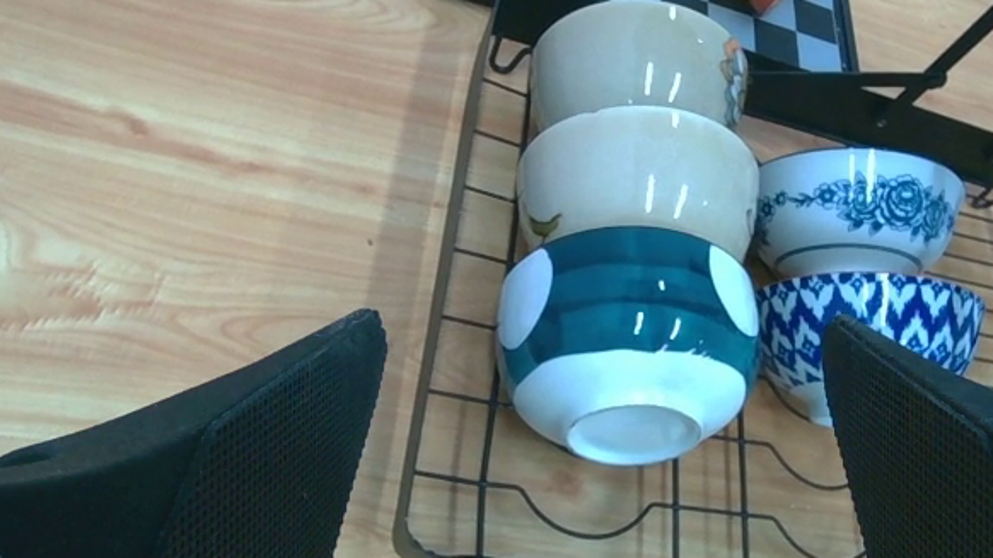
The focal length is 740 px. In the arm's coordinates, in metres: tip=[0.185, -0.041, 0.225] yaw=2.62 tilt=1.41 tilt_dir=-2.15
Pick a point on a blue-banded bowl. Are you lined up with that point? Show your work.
Blue-banded bowl: pixel (922, 311)
Going straight down, the gripper lands at: (430, 507)
Error right in the picture ≈ 0.186 m
Error up in the picture ≈ 0.078 m
Picture right, in the arm's axes = (cos(yaw), sin(yaw)) = (cos(2.62), sin(2.62)) = (-0.867, 0.498)
Picture up, in the arm's axes = (-sin(yaw), cos(yaw)) = (-0.498, -0.867)
Move = error right * picture right + error up * picture up = 0.186 * (-0.867, 0.498) + 0.078 * (-0.498, -0.867) = (-0.200, 0.025) m
Target = tip + move = (0.185, -0.041) + (-0.200, 0.025) = (-0.015, -0.016) m
Distance to move = sqrt((-0.200)^2 + 0.025^2) = 0.202 m
Lined up (within 0.02 m)? 0.202 >= 0.02, so no
